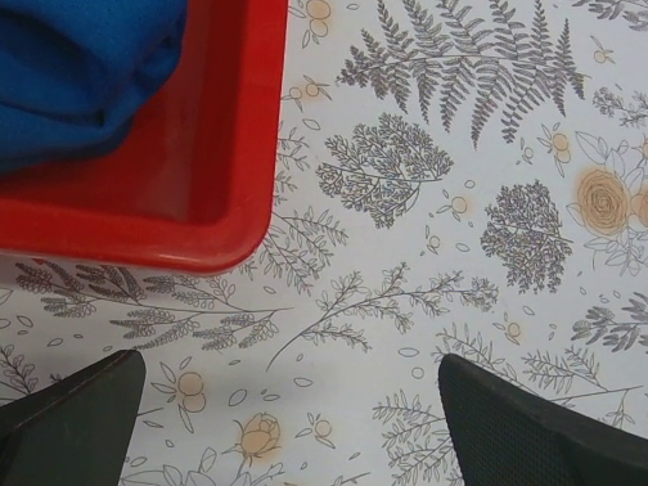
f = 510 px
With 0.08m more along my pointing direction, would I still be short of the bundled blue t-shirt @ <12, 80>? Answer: no
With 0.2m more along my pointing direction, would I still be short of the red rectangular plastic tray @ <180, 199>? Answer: no
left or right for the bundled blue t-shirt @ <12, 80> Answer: Left, I think.
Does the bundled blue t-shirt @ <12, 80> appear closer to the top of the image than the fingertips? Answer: Yes.
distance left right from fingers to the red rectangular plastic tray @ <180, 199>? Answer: 4.8cm left, roughly.
